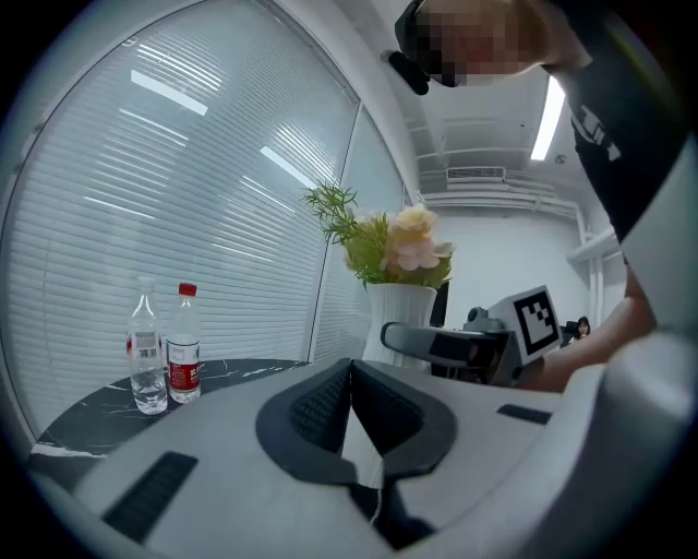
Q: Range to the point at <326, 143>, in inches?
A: 28.4 inches
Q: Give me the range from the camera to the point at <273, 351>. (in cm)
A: 61.0 centimetres
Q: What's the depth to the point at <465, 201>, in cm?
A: 233.2 centimetres
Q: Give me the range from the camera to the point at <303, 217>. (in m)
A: 0.680 metres
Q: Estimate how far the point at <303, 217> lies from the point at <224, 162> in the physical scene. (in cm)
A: 37.4 centimetres
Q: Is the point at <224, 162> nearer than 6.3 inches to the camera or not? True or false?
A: False
